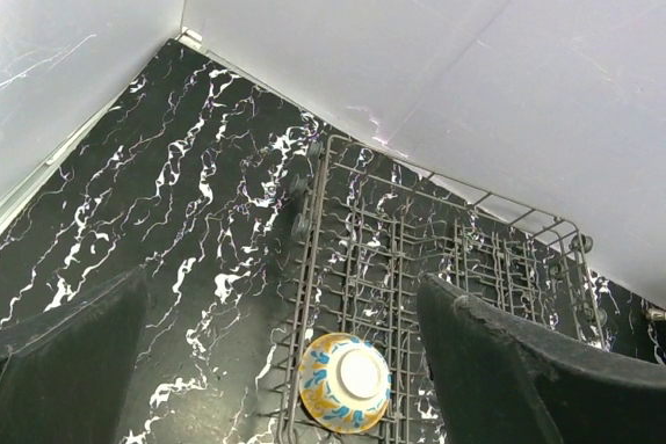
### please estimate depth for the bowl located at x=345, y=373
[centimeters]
51.2

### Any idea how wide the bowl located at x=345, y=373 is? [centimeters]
10.6

